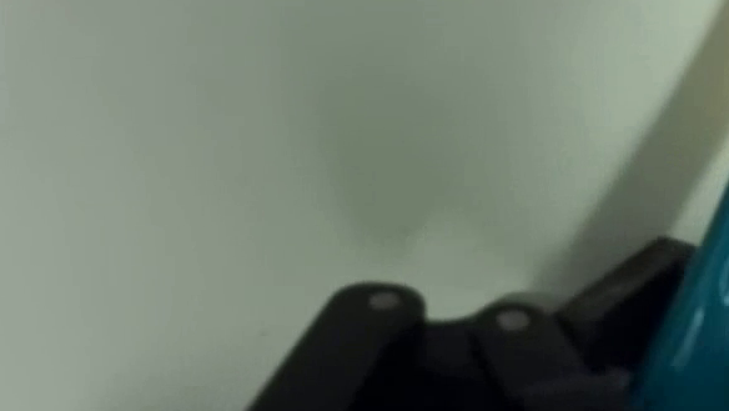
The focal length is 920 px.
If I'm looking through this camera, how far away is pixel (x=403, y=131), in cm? around 16.4 cm
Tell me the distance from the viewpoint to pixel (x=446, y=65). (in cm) around 15.9 cm
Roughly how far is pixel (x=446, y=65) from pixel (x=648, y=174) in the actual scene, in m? around 0.040 m
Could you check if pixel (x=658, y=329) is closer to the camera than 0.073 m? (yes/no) no
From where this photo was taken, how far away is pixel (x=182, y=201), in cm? around 17.9 cm
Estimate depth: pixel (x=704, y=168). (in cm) around 15.3 cm
